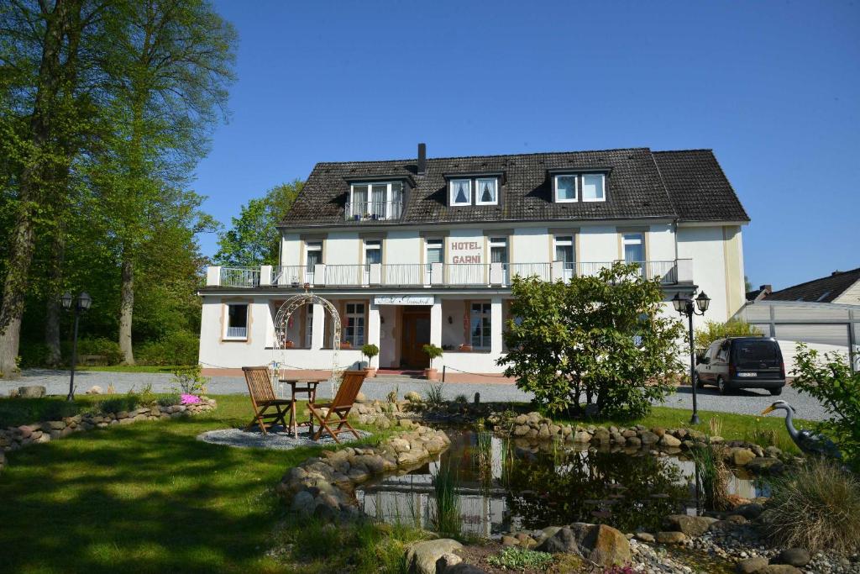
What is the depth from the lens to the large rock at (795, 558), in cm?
399.8
